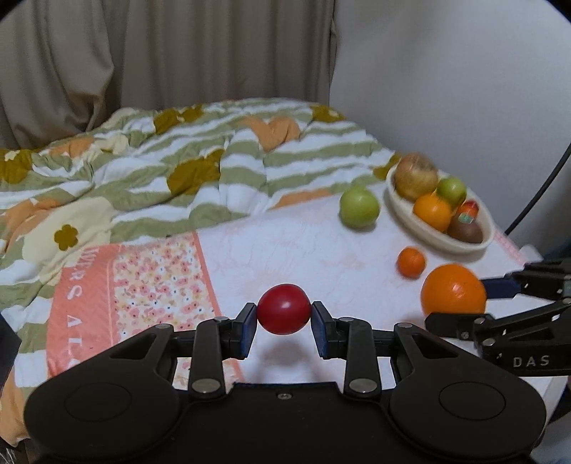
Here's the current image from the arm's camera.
Question: Where along the depth axis is the point at [179, 156], counting from the camera, in millimetres? Use a full sentence.
Answer: From the lens, the point at [179, 156] is about 747 millimeters away.

Question: Where along the depth axis is the point at [131, 124], counting from the camera, in millimetres? Use a full sentence.
Answer: From the lens, the point at [131, 124] is about 840 millimeters away.

Question: Where along the depth axis is the point at [416, 240], counting from the camera, in millimetres? Use a full sentence.
Answer: From the lens, the point at [416, 240] is about 339 millimeters away.

Question: Where along the depth axis is the point at [364, 358], counting from the camera, in millimetres? Use a full sentence.
Answer: From the lens, the point at [364, 358] is about 76 millimeters away.

Question: Where along the depth axis is the point at [314, 94], counting from the camera, in millimetres? Use a full sentence.
Answer: From the lens, the point at [314, 94] is about 1317 millimeters away.

